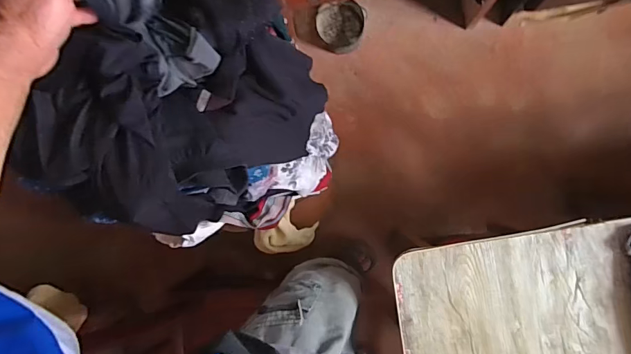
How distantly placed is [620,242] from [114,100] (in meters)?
0.844

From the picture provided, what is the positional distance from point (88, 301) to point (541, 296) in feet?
4.240

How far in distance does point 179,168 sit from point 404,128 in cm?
83.5

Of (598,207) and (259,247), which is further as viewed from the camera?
(598,207)

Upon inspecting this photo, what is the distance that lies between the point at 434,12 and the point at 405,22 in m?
0.102

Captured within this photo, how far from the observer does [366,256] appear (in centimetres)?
125.9

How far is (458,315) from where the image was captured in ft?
2.225

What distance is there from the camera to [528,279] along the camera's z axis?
0.671 metres

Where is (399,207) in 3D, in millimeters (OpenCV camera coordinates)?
(271, 99, 1280)

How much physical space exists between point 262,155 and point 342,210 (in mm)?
594

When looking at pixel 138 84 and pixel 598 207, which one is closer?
pixel 138 84

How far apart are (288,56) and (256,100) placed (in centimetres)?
10.8

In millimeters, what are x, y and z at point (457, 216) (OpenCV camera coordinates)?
(442, 121, 1218)

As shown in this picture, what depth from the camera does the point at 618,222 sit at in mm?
653

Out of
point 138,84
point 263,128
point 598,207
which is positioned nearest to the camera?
point 138,84

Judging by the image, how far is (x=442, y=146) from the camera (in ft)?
4.177

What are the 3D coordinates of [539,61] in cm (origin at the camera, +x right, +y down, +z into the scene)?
(77.0, -39.8, 134.3)

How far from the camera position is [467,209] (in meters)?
1.208

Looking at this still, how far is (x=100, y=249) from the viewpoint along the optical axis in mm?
1376

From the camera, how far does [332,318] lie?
0.634 meters

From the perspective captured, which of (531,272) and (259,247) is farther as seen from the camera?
(259,247)

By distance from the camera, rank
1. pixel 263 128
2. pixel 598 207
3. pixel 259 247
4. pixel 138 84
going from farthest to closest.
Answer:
pixel 598 207 > pixel 259 247 > pixel 263 128 > pixel 138 84

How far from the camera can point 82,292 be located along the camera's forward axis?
133.4cm
